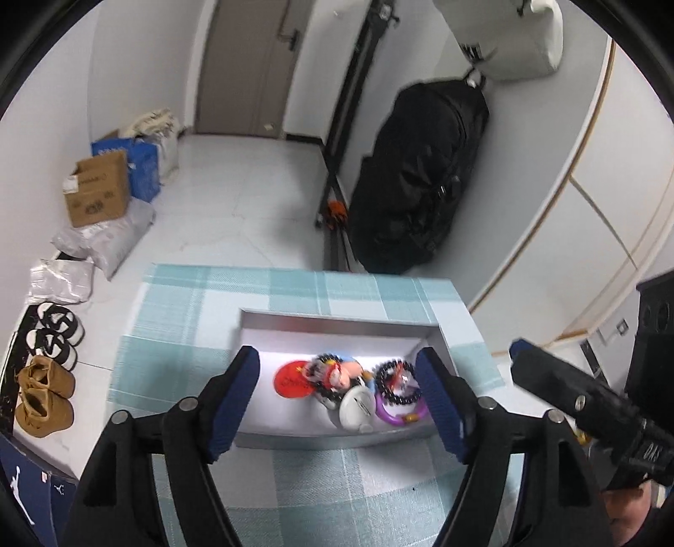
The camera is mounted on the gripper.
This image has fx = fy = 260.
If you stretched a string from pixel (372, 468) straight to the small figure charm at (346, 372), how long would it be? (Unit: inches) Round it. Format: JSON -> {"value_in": 4}
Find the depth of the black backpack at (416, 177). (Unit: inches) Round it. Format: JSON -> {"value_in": 16}
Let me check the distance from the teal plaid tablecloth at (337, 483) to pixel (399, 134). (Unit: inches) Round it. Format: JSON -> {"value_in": 21}
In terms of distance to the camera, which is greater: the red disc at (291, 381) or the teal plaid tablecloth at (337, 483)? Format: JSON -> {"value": "red disc"}
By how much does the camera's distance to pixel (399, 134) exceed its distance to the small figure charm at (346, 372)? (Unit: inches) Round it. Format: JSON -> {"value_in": 8}
